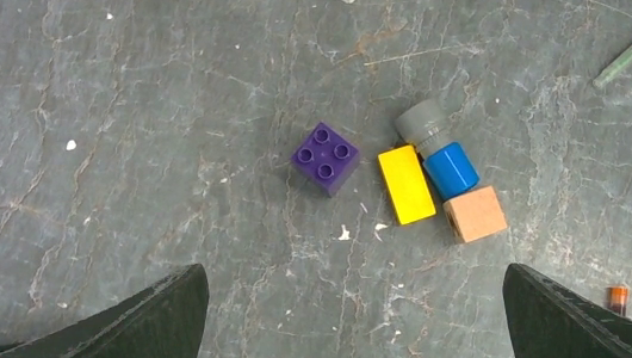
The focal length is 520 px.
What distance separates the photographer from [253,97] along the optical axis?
37.6 centimetres

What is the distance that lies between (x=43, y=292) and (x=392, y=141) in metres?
0.26

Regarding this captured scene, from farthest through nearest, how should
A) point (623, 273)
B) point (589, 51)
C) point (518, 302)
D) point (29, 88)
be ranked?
point (29, 88) > point (589, 51) > point (623, 273) > point (518, 302)

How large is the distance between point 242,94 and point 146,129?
7.2cm

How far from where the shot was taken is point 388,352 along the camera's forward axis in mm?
336

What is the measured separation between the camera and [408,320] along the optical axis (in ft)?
1.11

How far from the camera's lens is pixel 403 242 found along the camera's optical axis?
348 mm

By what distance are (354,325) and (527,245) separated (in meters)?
0.13

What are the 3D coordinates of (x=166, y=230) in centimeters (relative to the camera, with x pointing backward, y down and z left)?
(-36.4, 3.6, 10.2)

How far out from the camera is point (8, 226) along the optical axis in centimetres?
37.4

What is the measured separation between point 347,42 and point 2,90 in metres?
0.25

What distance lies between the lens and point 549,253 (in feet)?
1.11

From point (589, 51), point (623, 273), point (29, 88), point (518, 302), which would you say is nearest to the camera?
point (518, 302)

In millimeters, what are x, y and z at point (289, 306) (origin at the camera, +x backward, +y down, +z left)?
(-348, 86, 18)

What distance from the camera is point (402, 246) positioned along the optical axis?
1.142 feet

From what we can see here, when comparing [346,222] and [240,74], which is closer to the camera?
[346,222]

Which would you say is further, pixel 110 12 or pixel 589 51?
pixel 110 12

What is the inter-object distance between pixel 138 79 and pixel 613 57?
1.120ft

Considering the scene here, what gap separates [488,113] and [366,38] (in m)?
0.10

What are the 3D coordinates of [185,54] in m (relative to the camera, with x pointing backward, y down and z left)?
(-0.386, -0.089, 0.092)

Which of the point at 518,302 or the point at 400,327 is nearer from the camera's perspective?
the point at 518,302

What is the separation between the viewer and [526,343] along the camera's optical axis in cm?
12.3

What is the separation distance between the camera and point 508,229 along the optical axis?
1.128 ft
